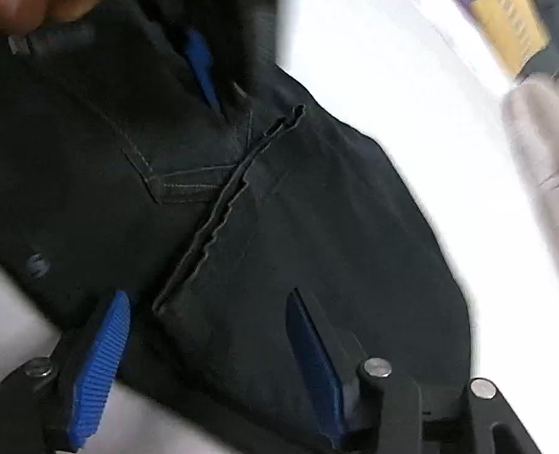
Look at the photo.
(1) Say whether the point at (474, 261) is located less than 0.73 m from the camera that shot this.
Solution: yep
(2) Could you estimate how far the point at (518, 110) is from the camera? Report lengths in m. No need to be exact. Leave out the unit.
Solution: 0.84
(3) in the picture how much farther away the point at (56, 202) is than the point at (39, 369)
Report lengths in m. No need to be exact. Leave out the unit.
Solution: 0.06
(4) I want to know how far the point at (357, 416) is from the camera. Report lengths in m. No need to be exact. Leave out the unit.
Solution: 0.08
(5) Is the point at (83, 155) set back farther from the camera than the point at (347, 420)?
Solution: yep
